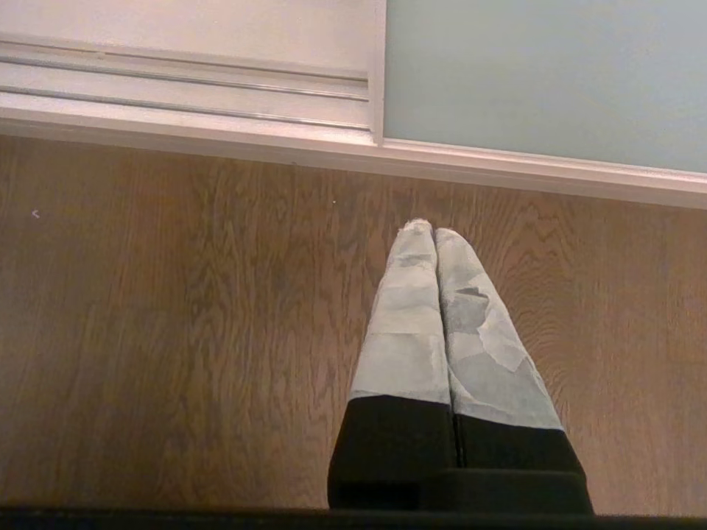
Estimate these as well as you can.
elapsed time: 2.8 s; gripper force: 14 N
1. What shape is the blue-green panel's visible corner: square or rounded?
Square
2. Distance of the wooden floor @ (133, 332) from camera < 400 millimetres?
no
3. Point (493, 193) from the wooden floor @ (133, 332), distance?
~537 millimetres
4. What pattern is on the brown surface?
Woodgrain
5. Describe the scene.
A gripper with two dark fingers, their tips wrapped in worn, pale tape, points over a brown wooden surface. Beyond it is a whitish frame with rail-like grooves on the left and a pale blue-green panel on the right.
6. distance camera point (343, 139)
~624 millimetres
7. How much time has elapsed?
2.8 s
